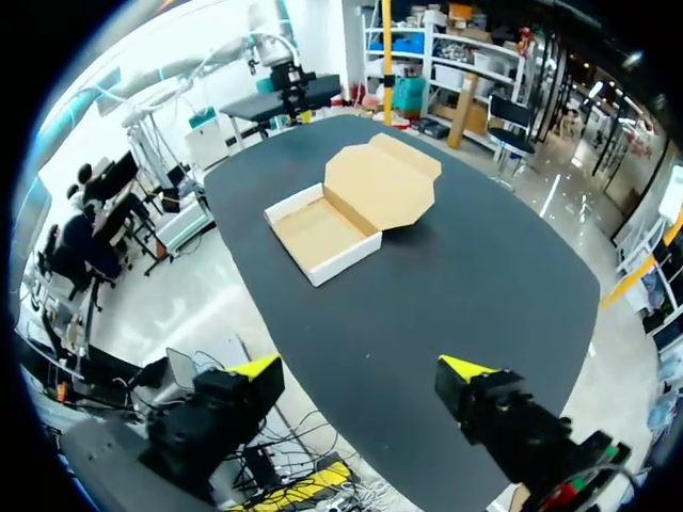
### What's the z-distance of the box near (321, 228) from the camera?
43.9 cm

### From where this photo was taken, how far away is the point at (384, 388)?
28.3 cm

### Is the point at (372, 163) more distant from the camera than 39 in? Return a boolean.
False

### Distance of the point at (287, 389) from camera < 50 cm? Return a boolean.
False

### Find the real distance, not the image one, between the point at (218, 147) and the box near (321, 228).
282.0 cm

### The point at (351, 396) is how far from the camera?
27.9 cm

